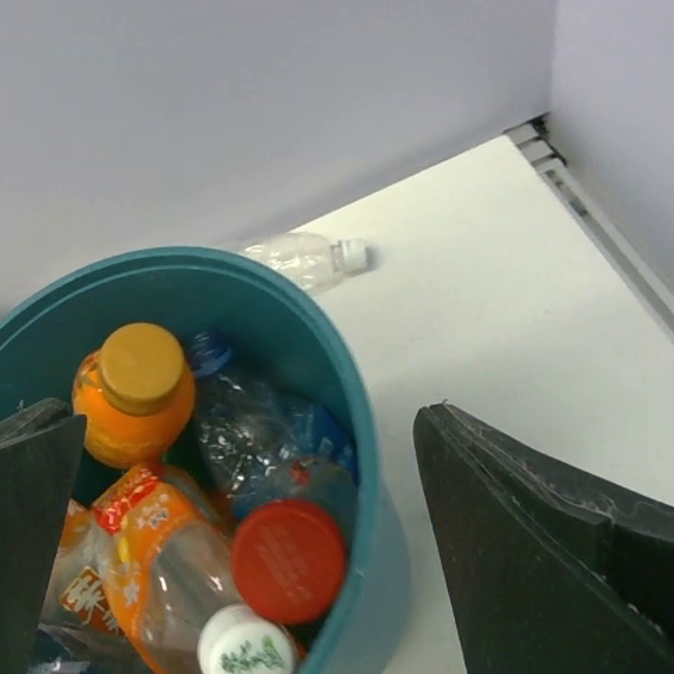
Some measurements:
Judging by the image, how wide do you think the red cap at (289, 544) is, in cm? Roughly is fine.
4
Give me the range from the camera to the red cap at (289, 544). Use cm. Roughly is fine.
21
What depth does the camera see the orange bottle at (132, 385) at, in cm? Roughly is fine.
28
